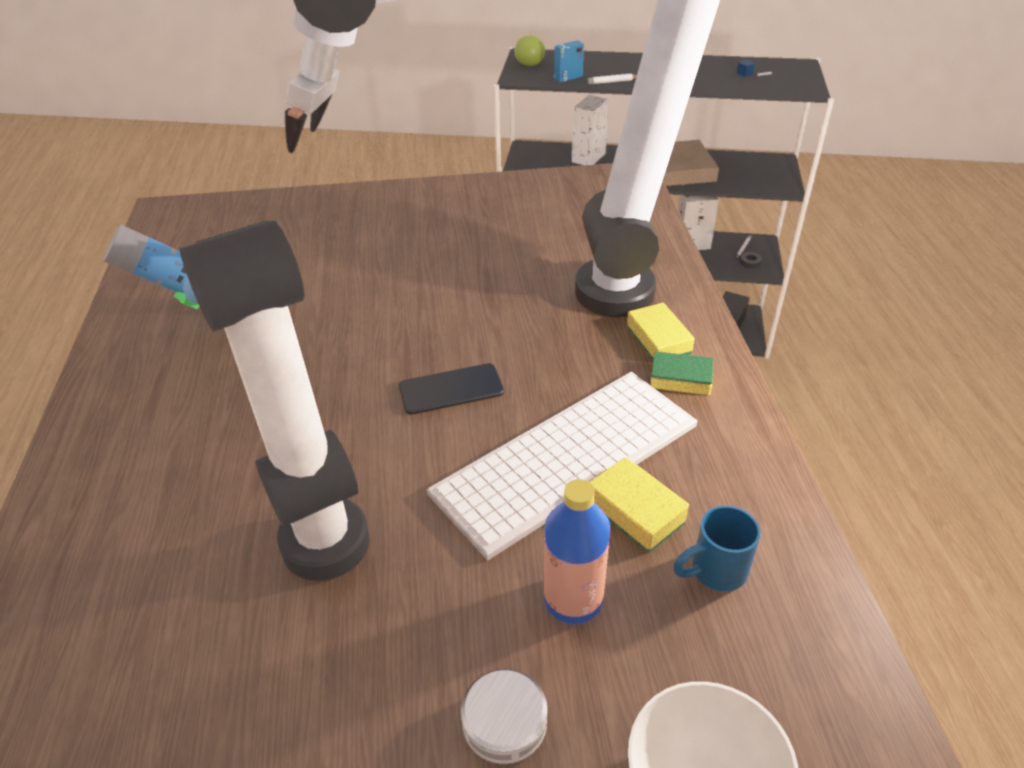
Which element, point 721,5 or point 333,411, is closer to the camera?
point 333,411

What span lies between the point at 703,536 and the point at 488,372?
1.424ft

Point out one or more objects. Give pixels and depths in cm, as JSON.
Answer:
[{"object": "bottle", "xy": [575, 555], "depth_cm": 82.9}, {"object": "can", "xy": [504, 716], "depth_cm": 80.2}]

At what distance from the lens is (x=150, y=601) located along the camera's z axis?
947 mm

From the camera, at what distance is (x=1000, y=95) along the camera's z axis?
3335 millimetres

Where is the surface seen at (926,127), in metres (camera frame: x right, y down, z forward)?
(1.746, -1.080, 3.464)

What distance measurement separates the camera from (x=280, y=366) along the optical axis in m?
0.797

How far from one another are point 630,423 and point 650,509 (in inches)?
6.54

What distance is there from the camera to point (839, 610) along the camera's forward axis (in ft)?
3.022

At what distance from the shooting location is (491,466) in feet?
3.505

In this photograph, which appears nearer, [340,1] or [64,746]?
[64,746]

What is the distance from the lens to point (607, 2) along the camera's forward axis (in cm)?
331.5

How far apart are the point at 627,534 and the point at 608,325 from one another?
413 millimetres

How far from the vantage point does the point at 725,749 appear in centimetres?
80.4

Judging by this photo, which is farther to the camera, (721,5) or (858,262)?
(721,5)

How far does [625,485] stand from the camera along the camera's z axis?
1013 mm

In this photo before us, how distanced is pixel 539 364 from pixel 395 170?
255.0 centimetres

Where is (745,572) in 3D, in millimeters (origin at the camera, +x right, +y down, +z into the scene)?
(263, 212, 927)
